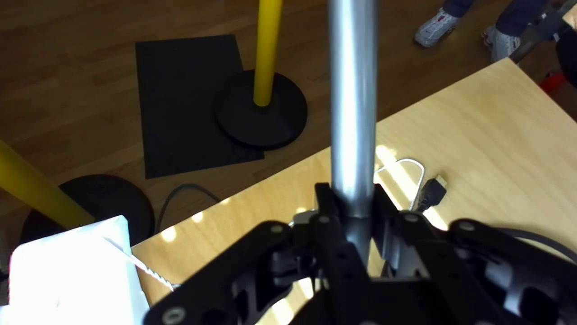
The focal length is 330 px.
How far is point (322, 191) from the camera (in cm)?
15.7
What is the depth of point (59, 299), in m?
0.238
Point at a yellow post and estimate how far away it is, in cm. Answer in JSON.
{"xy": [25, 183], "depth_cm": 65.8}
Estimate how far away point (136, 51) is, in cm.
133.3
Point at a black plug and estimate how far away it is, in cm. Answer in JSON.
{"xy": [433, 191], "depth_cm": 32.4}
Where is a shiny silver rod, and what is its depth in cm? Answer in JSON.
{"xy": [353, 23], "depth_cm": 12.7}
